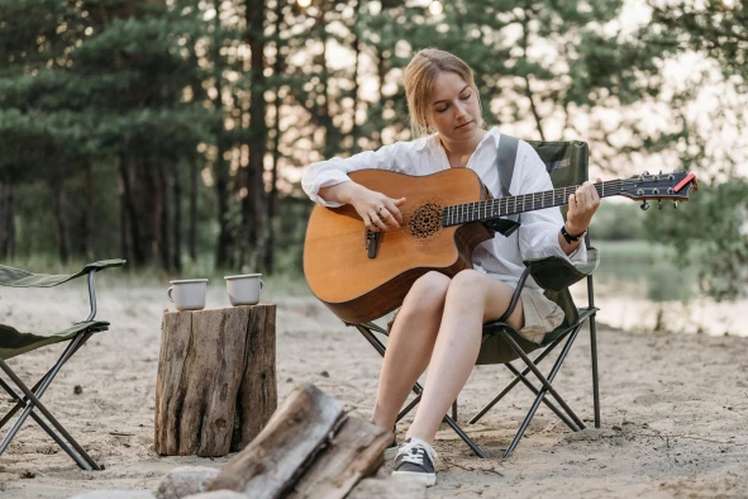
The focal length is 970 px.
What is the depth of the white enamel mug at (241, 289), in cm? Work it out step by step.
Edges: (226, 289), (262, 289)
True span ≈ 11.5 cm
Apparent span = 262 − 226 = 36 px
Distance from the camera = focal length × true span ÷ apparent span = 970 × 11.5 ÷ 36 = 309.9 cm
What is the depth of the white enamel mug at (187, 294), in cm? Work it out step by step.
Edges: (167, 293), (206, 293)
True span ≈ 12.4 cm
Apparent span = 206 − 167 = 39 px
Distance from the camera = focal length × true span ÷ apparent span = 970 × 12.4 ÷ 39 = 308.4 cm
